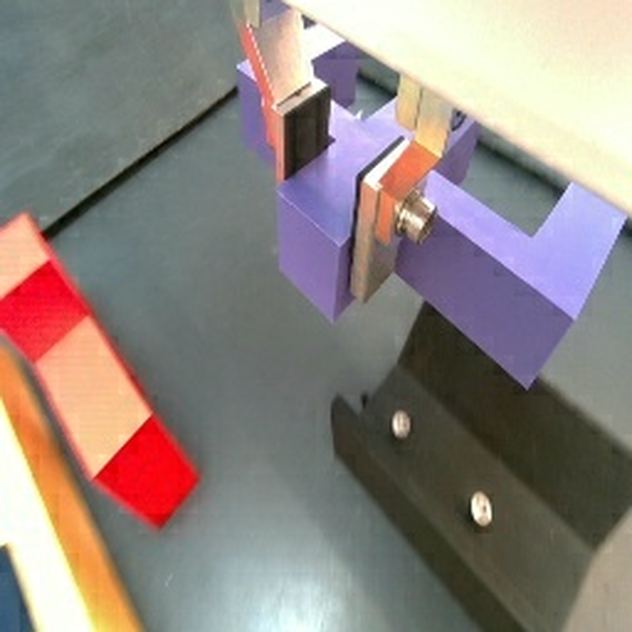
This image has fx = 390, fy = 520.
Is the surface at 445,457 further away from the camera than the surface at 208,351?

No.

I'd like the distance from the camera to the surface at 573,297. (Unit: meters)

The camera is 0.125 m from the surface at 573,297.

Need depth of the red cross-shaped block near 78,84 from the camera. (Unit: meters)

I can't spot any red cross-shaped block.

